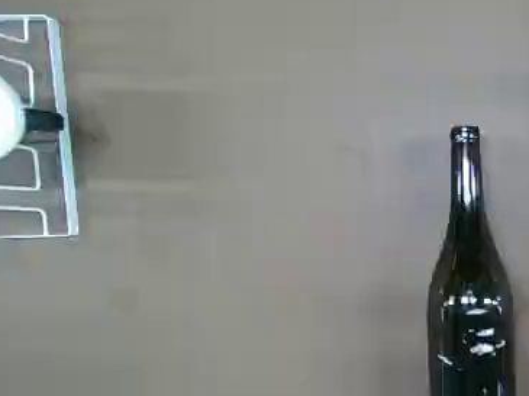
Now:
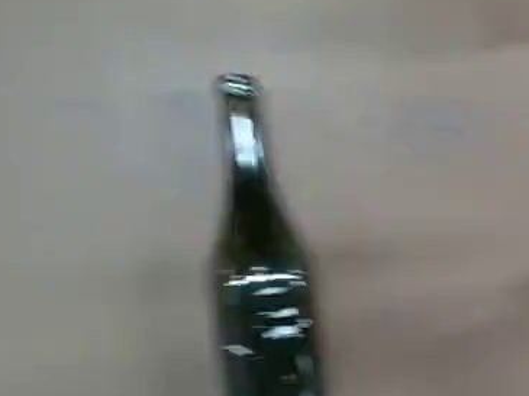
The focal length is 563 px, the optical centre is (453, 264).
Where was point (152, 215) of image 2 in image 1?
[389, 241]
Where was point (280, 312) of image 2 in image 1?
[481, 332]
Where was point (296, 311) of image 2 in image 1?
[493, 332]
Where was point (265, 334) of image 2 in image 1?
[470, 349]
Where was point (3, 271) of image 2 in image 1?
[283, 278]
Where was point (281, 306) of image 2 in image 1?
[483, 327]
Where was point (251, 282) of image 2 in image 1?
[462, 303]
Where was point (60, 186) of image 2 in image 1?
[327, 215]
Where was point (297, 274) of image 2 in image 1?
[497, 300]
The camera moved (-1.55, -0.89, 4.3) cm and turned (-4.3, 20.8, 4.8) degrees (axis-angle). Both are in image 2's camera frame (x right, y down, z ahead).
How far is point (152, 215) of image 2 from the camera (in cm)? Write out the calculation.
Same point in image 1: (389, 241)
Lens distortion: small
Corrected for the turn = (389, 241) rotated by (4.3, -20.8, -4.8) degrees = (158, 208)
Disparity in y = 208 - 215 = -7 px, too small to triangulate
Depth by eye ≈ 48.3 cm
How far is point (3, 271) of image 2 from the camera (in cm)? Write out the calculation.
Same point in image 1: (283, 278)
Lens distortion: too large to triangulate
Depth by eye ≈ 45.6 cm
